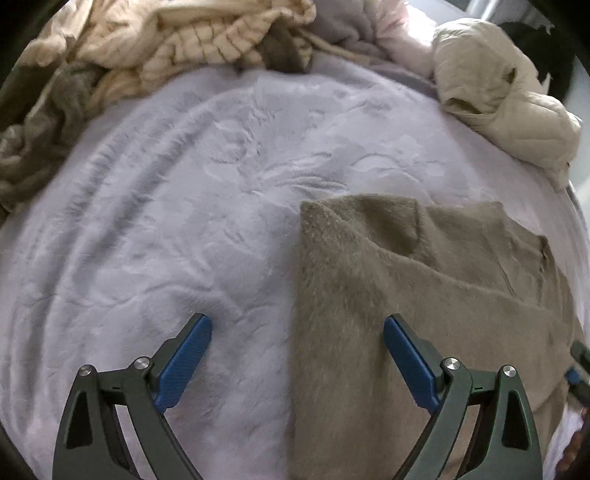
> Report the depth value at the surface at <208, 172>. Give it in mm. Number only.
130
> Report the depth value at the surface at <417, 268>. Give it in mm. Number only.
123
> Report the depth value at the surface at <296, 387>. Give it in mm. Number only.
95
> Report the depth value at the surface at <109, 218>. Give it in mm. Number only.
108
> Report the depth value at the surface at <244, 330>. Give it in mm. Number only.
101
> Report the depth value at the surface at <381, 386>. Give it in mm. Number only.
97
> Length of the straight line joining the surface at <417, 268> and the surface at <296, 387>? Give it in mm. Number only.
96
> How far away does the surface at <295, 56> sit from the point where this was shot? Give it in mm. Number only.
182
